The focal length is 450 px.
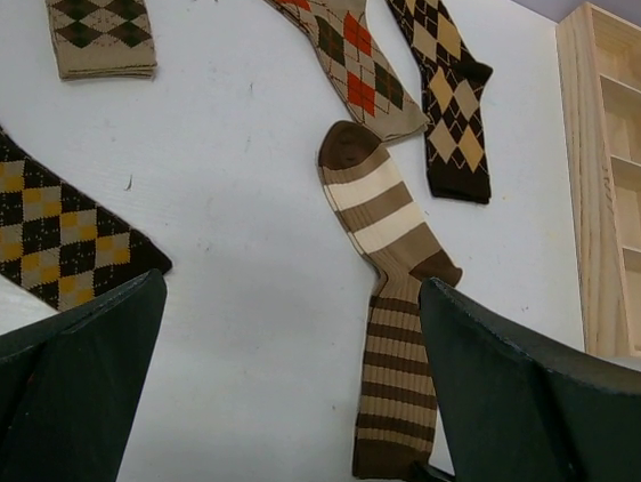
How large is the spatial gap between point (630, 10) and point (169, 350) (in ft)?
2.314

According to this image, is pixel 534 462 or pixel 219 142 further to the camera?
pixel 219 142

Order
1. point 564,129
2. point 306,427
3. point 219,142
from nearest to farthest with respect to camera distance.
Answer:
point 306,427
point 219,142
point 564,129

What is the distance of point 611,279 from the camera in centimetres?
47.1

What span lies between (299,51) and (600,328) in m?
0.422

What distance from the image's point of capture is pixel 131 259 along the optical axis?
32.5 centimetres

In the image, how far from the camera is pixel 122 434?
11.8 centimetres

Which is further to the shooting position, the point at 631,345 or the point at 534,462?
the point at 631,345

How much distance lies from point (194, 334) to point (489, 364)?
28.1 cm

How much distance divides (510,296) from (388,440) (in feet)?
0.653

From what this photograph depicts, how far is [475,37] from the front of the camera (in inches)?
21.36

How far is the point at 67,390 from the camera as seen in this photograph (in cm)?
9.1

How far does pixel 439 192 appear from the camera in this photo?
0.455 metres

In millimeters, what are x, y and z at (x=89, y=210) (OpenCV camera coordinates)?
(-170, -22, 322)

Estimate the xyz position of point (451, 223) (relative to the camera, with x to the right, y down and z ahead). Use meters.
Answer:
(0.133, -0.018, 0.458)

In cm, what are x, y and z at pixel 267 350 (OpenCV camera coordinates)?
(-4.2, 8.7, 35.7)

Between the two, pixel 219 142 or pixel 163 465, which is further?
pixel 219 142

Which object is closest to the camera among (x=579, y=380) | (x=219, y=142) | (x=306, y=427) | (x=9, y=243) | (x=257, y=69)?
(x=579, y=380)

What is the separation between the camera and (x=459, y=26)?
53.7 centimetres

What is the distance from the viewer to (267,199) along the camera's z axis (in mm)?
388

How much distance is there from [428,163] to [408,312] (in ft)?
0.508

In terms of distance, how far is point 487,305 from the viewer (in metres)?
0.449

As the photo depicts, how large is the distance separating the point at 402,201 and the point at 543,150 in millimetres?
228
